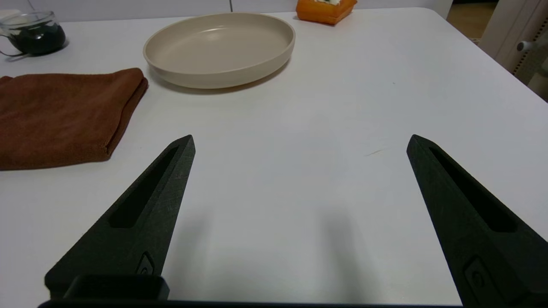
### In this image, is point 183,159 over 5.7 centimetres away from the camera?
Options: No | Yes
Yes

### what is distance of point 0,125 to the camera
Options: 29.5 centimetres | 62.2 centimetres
29.5 centimetres

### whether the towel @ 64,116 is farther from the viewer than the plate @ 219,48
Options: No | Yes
No

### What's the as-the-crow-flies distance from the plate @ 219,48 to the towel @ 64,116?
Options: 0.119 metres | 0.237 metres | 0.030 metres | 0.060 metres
0.237 metres

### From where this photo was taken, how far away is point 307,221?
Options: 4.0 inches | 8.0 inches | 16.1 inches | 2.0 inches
8.0 inches

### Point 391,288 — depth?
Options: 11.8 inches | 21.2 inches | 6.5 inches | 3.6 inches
6.5 inches

